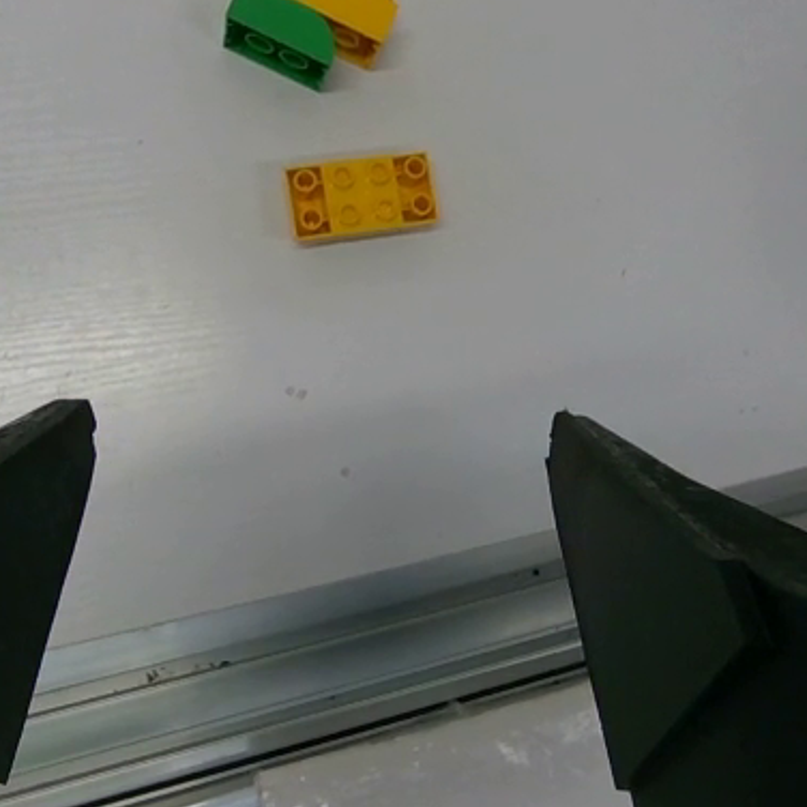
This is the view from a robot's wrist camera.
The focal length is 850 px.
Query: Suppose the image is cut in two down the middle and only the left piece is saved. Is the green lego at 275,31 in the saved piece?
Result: Yes
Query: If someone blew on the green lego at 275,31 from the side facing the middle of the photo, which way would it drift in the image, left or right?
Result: Left
